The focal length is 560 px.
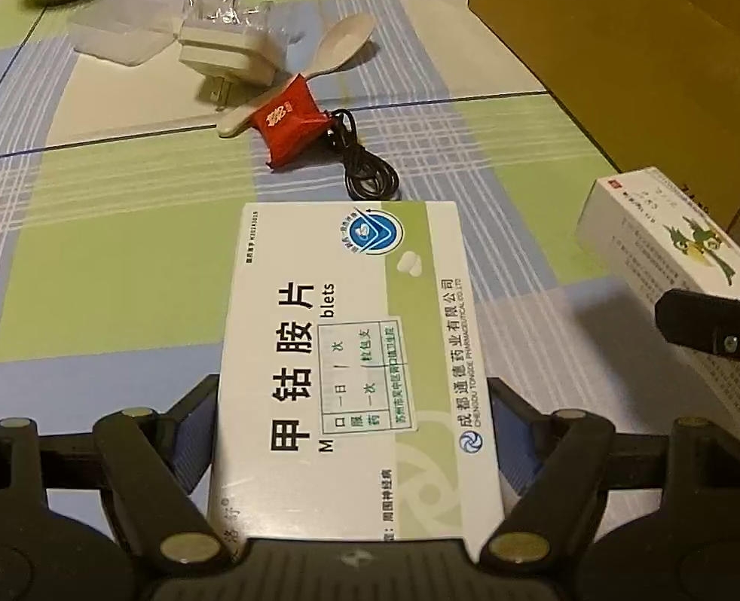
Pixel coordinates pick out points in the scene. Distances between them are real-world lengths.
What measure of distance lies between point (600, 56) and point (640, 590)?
1.140ft

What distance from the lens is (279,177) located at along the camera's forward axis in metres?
0.321

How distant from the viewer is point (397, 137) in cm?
34.9

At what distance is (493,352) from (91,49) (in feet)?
1.294

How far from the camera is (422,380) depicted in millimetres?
144

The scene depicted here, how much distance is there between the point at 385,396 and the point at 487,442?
2.8 cm

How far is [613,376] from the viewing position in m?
0.251

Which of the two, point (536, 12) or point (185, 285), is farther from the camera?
point (536, 12)

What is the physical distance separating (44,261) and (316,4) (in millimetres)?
331

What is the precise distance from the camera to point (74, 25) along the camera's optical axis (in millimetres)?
423

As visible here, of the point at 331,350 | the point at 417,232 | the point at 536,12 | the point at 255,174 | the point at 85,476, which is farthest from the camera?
the point at 536,12

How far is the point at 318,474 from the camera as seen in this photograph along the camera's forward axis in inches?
5.09

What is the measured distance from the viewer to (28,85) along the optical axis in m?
0.369

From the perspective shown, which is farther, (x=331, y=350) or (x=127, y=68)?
(x=127, y=68)

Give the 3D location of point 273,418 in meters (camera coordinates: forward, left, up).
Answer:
(0.137, 0.024, -0.029)

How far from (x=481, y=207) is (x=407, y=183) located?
4.6 centimetres

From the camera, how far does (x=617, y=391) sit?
247 millimetres

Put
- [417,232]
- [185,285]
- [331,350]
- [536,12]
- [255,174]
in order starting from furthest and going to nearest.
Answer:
[536,12] > [255,174] > [185,285] > [417,232] > [331,350]

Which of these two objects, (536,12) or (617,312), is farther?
(536,12)

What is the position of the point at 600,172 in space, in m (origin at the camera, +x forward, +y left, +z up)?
(0.342, -0.152, 0.082)

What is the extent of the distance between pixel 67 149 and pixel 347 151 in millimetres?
188

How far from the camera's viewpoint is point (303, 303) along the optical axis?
0.156 m

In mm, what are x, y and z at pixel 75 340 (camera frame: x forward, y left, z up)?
(246, 141, -21)
